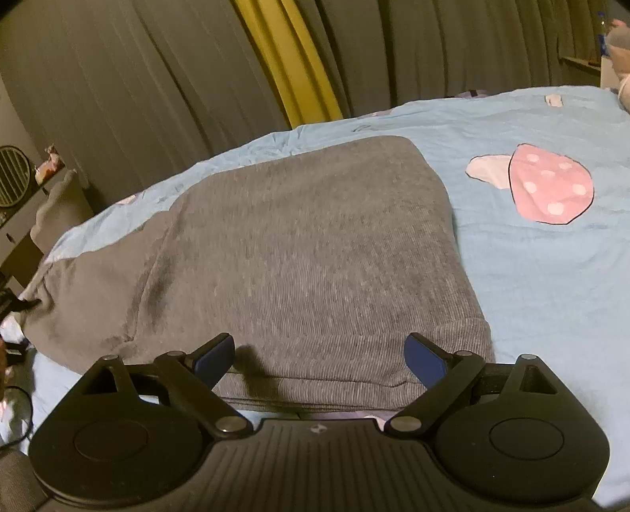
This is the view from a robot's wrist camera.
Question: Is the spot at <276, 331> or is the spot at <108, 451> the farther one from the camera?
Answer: the spot at <276, 331>

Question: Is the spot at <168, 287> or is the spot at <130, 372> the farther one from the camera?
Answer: the spot at <168, 287>

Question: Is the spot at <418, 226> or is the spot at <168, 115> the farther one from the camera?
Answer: the spot at <168, 115>

